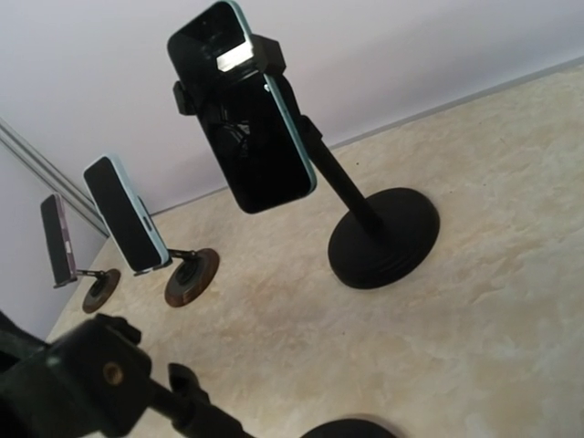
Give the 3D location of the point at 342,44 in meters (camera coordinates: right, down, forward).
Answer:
(0.067, -0.212, 0.541)

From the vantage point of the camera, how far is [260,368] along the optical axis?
42.2cm

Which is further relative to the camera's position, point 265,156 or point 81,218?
point 81,218

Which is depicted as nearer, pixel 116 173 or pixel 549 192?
pixel 549 192

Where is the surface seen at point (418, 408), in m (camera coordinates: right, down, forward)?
(0.090, 0.130, 0.300)

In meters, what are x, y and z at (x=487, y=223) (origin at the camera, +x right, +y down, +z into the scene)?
(0.168, 0.003, 0.373)

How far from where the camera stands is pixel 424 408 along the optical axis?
0.975 ft

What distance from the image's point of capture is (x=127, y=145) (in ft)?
2.607

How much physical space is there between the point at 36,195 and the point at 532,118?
0.906 metres

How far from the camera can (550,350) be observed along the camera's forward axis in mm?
268

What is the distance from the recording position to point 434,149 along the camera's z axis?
484 mm

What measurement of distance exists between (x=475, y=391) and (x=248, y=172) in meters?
0.216

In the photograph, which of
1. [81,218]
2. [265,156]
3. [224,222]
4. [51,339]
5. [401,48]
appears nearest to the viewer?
[265,156]

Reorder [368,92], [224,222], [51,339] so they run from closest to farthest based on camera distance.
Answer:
[368,92] → [224,222] → [51,339]

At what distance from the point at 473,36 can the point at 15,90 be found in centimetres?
76.9

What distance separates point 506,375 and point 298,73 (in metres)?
0.446

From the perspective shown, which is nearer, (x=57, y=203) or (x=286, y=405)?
(x=286, y=405)

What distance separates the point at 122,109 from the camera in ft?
2.398

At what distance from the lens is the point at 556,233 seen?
1.059 feet

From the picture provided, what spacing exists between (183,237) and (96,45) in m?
0.325

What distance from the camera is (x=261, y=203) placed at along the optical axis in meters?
0.338

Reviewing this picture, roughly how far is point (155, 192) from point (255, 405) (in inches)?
22.68

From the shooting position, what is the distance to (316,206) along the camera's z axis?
0.550 m
